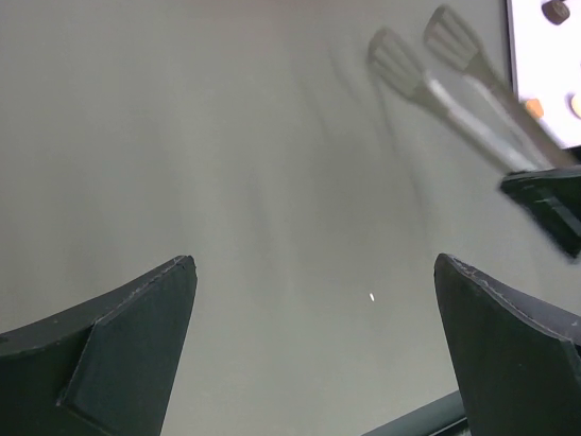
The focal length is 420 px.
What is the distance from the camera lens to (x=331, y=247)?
391 mm

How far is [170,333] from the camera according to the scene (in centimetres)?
12.7

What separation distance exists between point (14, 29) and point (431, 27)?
15.83 inches

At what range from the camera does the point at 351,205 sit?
1.318ft

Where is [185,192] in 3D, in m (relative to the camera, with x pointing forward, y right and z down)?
(0.356, -0.089, -0.022)

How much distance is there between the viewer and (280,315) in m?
0.370

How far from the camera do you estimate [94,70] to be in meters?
0.344

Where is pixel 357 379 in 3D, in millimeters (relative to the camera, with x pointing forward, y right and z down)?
(386, 63, 151)

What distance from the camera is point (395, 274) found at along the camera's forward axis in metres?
0.409

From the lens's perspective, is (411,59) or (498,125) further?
(498,125)

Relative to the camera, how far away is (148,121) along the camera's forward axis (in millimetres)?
353

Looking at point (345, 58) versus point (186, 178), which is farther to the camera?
point (345, 58)

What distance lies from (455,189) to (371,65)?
0.160 meters

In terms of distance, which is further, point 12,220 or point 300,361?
point 300,361

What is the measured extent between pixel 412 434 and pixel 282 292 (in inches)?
7.65

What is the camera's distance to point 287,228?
0.380 metres

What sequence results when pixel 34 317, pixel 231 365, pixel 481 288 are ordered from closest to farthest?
pixel 481 288 < pixel 34 317 < pixel 231 365

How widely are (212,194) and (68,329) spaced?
28.3 centimetres

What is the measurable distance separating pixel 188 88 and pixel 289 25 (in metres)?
0.121

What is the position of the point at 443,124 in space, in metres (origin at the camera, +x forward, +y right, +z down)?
(0.446, 0.168, -0.103)

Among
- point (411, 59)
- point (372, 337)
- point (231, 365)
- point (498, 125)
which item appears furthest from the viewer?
point (498, 125)

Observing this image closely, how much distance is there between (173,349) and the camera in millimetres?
129

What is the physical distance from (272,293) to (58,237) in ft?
0.575
